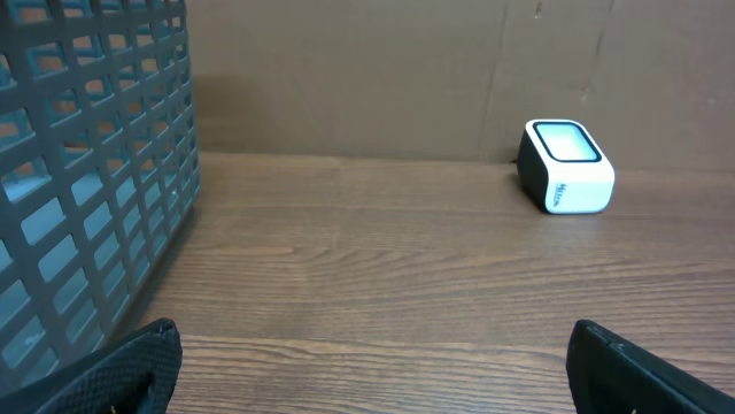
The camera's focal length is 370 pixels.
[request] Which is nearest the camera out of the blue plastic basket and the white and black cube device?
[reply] blue plastic basket
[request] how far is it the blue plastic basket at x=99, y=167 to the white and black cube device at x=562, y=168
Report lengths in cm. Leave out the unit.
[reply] 46.3
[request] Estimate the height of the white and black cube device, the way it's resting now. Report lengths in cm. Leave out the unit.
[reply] 8.7
